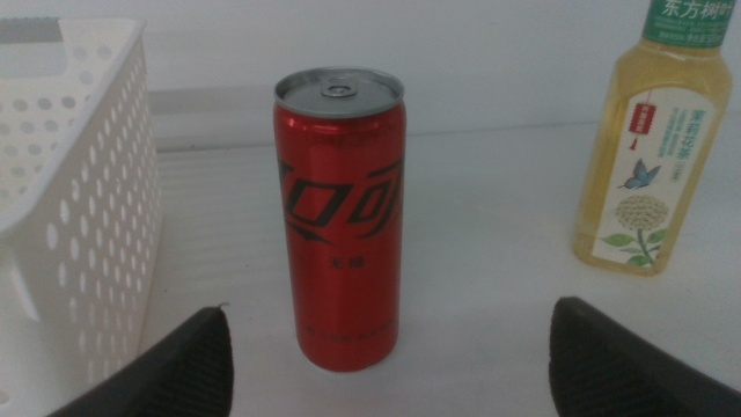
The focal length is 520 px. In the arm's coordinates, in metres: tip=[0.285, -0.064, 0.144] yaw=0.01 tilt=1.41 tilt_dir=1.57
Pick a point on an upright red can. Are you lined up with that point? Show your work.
Upright red can: at (342, 214)
Going straight down, the gripper lands: below the image
Error right in the image ≈ -0.014 m
Error up in the image ≈ 0.093 m
Image right, in the arm's axes = (cos(yaw), sin(yaw)) = (cos(0.01), sin(0.01)) = (1.000, 0.010)
Image up, in the arm's axes = (-sin(yaw), cos(yaw)) = (-0.010, 1.000)
Move = error right × image right + error up × image up = -0.014 × (1.000, 0.010) + 0.093 × (-0.010, 1.000) = (-0.015, 0.093) m
Goal = tip + move = (0.285, -0.064) + (-0.015, 0.093) = (0.270, 0.029) m
Distance to move = √((-0.015)² + 0.093²) = 0.094 m
Lined up (within 0.02 m)? 0.094 ≥ 0.02, so no
